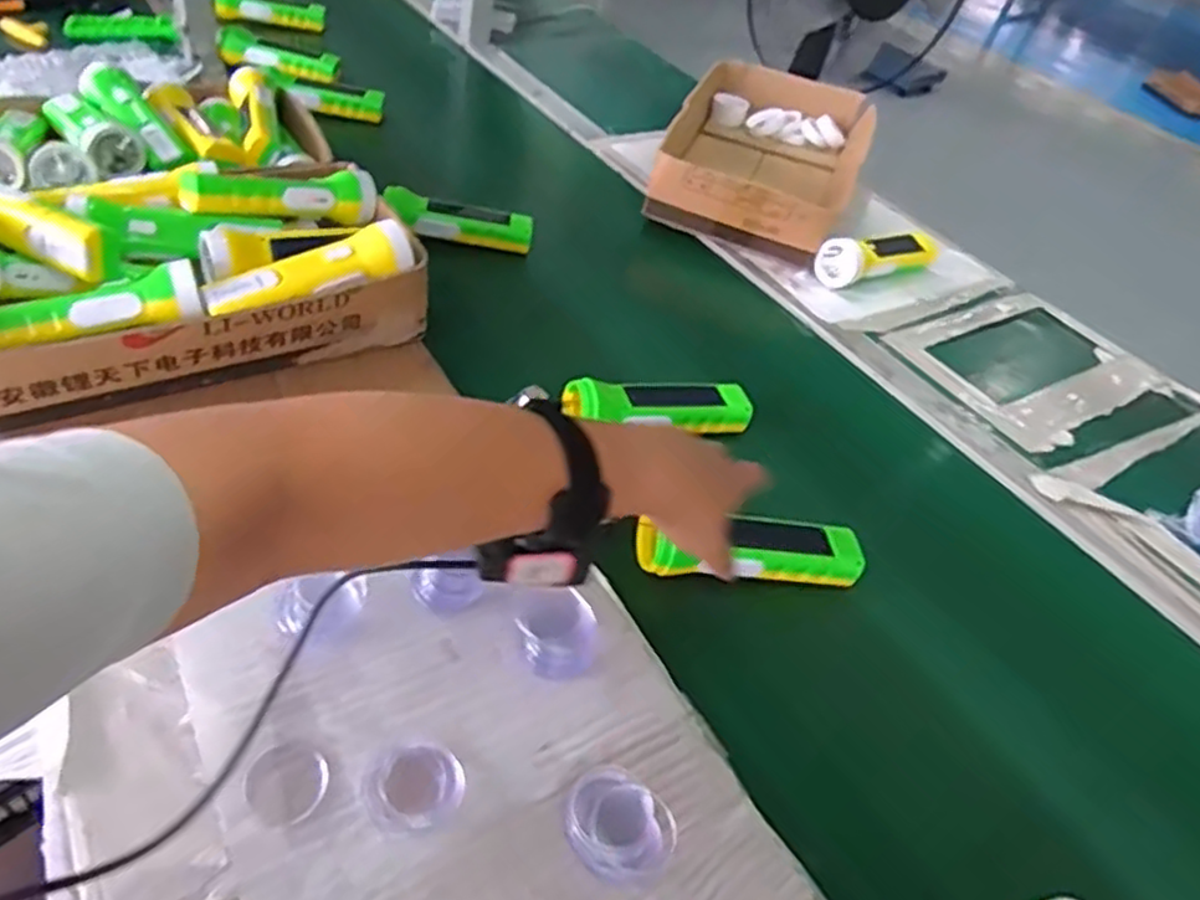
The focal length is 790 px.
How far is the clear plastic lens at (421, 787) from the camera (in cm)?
44.2
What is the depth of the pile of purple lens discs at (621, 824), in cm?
43.2
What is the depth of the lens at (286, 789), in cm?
43.8
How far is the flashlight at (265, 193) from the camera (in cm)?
72.0
